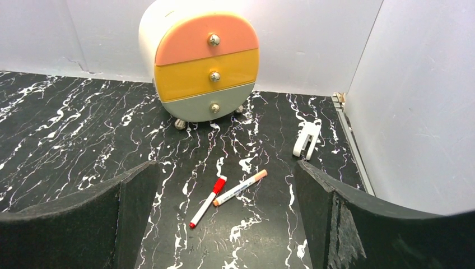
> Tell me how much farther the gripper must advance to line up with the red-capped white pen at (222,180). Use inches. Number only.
5.8
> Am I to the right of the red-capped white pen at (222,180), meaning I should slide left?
Yes.
